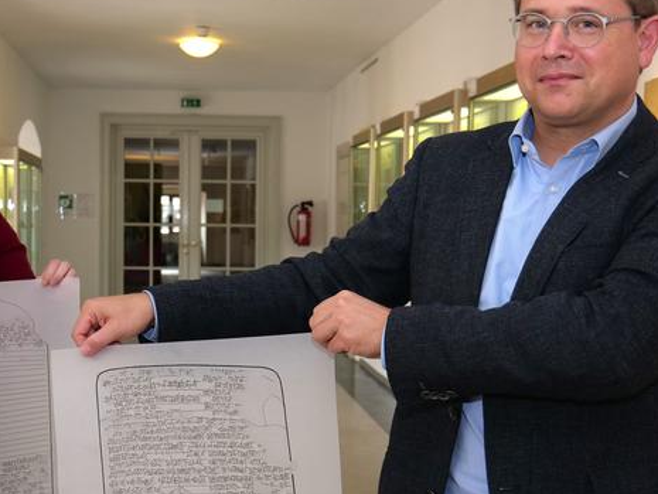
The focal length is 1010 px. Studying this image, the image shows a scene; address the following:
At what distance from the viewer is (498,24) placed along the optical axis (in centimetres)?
619

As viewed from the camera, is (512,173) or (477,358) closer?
(477,358)

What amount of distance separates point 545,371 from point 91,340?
668 mm

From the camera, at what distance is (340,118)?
1207cm

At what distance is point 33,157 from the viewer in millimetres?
9494

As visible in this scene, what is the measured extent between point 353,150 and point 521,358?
31.9ft

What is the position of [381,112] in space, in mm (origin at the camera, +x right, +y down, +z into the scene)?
(483, -1255, 9643)

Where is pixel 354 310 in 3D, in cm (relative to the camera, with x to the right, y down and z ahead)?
(3, 9, 135)

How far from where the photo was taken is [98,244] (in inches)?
499

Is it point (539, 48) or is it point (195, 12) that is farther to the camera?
point (195, 12)

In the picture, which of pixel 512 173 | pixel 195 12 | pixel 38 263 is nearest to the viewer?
pixel 512 173

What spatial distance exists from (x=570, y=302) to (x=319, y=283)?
18.6 inches

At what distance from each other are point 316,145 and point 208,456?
38.5 feet

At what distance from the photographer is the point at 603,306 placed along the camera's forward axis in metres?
1.20

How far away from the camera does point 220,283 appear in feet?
5.14

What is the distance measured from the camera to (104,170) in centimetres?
1273

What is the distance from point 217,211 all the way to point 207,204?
0.16m

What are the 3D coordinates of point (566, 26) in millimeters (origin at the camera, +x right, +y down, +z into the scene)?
(301, -280, 1335)

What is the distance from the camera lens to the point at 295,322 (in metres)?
1.60

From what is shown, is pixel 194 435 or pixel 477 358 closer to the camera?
pixel 477 358

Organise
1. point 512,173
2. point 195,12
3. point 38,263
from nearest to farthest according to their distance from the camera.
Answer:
1. point 512,173
2. point 195,12
3. point 38,263

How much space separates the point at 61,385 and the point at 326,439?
1.37 feet

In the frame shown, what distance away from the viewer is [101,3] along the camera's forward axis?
7.65m
